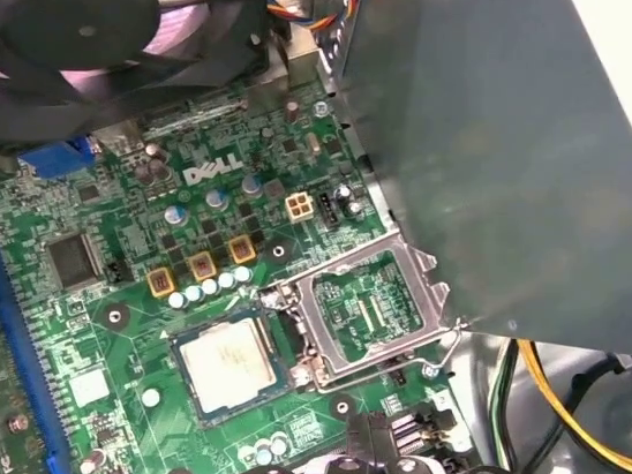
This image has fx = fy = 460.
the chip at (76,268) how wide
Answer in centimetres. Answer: Roughly 1.7 centimetres.
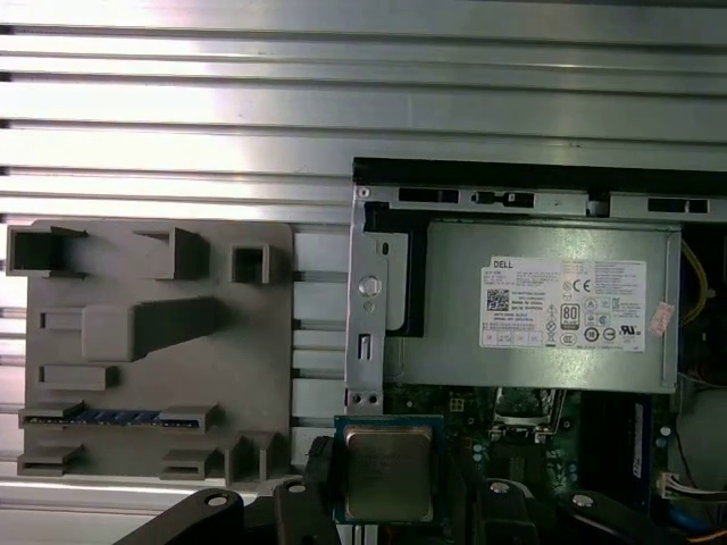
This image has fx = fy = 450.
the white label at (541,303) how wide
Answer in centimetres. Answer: Roughly 4.1 centimetres.
